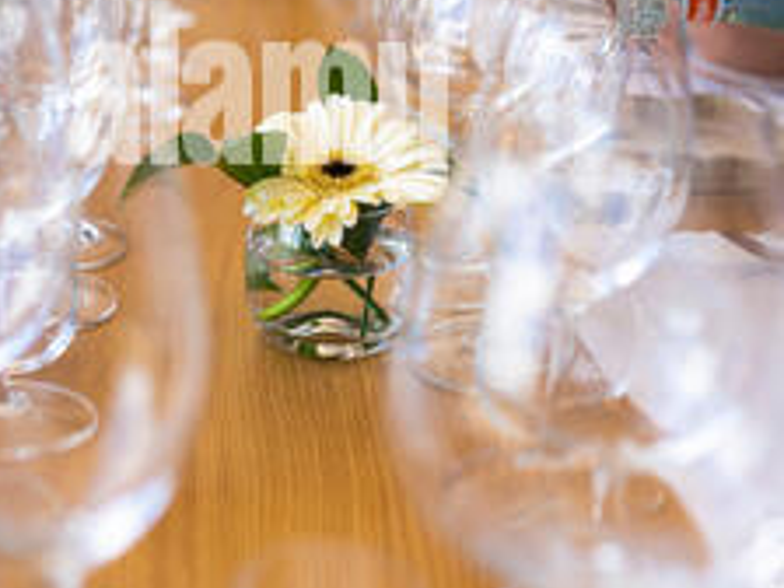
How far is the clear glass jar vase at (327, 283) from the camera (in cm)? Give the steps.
Endpoints: (244, 283), (405, 283)
True size ≈ 7.3 cm
Size in pixels = 405 − 244 = 161 px
Focal length ≈ 1510 px
Depth = focal length × true size / size in pixels = 1510 × 7.3 / 161 = 68.5 cm
